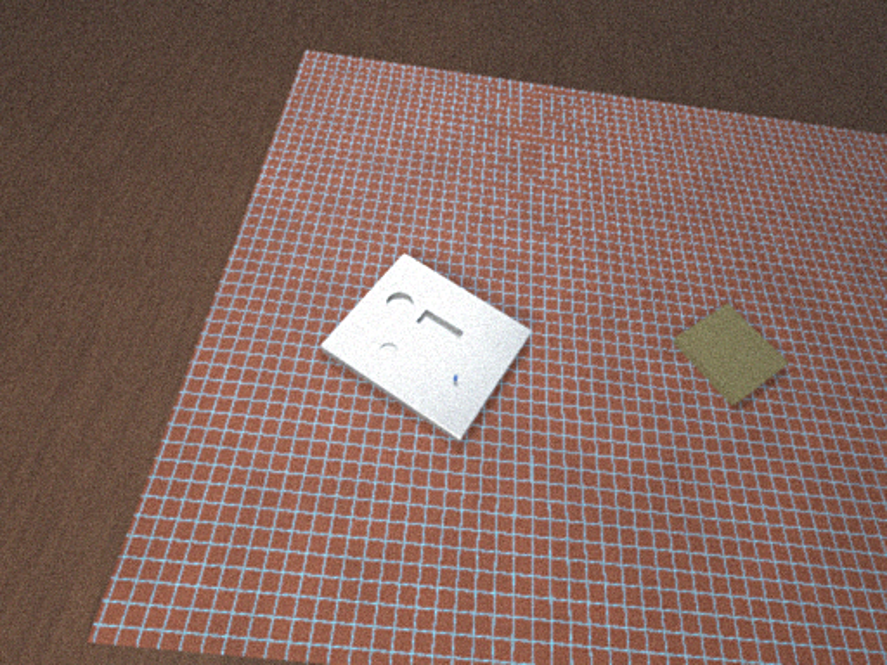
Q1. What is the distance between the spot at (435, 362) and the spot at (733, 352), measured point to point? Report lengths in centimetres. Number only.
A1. 34.0

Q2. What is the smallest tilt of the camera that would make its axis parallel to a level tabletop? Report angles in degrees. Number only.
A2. 60

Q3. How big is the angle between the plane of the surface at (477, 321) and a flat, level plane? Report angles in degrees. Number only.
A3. 0

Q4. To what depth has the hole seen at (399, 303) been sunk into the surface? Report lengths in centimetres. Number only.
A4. 0.9

